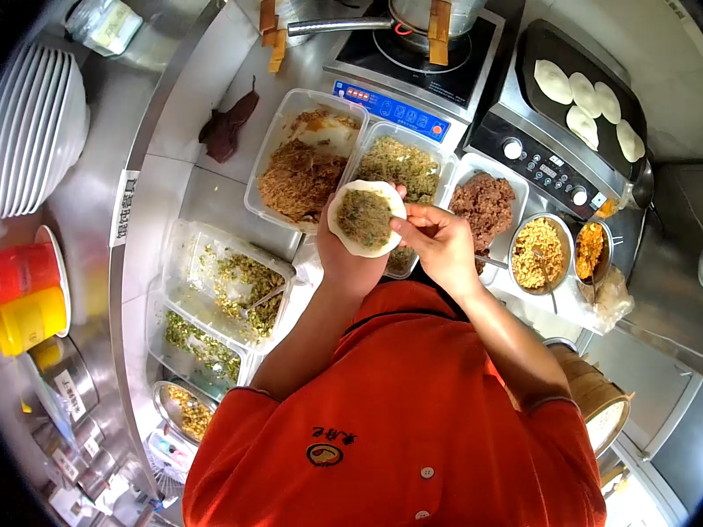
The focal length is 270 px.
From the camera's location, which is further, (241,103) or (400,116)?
(241,103)

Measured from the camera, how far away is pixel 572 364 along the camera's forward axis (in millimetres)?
690

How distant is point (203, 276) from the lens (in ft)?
2.313

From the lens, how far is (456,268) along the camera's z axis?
0.319 meters

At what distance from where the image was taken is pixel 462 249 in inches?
12.26

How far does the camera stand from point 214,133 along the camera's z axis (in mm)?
617

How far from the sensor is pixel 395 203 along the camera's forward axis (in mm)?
345

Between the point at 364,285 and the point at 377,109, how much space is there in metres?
0.413

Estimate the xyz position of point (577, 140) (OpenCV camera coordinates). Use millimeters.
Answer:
(461, -254, 366)

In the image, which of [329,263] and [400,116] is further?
[400,116]

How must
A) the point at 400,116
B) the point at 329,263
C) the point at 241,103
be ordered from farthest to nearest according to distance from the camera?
the point at 241,103 → the point at 400,116 → the point at 329,263

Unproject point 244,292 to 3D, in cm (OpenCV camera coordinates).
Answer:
(-28.7, 7.8, 68.6)

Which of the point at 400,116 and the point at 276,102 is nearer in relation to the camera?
the point at 400,116

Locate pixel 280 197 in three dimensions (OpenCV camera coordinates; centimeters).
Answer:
(-16.0, -14.6, 58.0)

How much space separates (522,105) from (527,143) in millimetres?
99

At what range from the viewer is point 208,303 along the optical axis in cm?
70.1

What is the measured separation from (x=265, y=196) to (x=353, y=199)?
12.46 inches

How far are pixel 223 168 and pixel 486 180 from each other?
2.176 feet

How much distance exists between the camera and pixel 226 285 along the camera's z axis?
685 millimetres

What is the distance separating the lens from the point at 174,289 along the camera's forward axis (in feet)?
2.202

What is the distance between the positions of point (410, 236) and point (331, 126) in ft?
1.396

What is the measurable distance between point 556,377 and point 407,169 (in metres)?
0.525

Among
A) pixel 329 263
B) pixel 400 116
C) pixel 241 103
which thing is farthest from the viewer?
pixel 241 103
